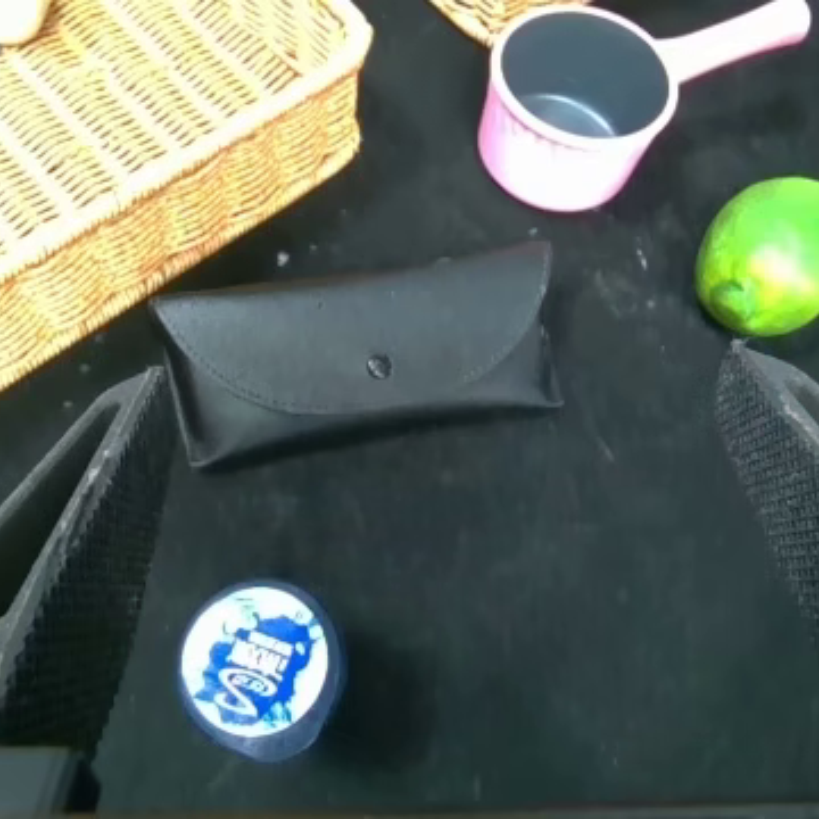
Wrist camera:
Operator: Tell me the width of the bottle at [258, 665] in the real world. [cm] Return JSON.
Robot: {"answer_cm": 4.6}
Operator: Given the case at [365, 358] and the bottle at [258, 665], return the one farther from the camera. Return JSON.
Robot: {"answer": "case"}
